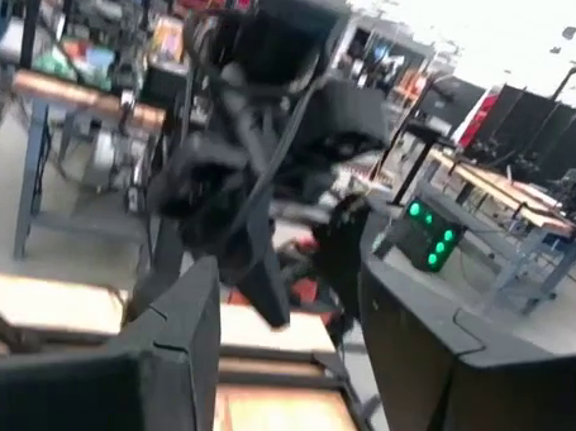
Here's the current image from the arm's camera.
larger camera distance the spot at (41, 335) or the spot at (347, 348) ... The spot at (347, 348).
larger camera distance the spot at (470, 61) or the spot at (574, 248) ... The spot at (470, 61).
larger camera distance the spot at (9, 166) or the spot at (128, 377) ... The spot at (9, 166).
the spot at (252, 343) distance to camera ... 0.75 meters.
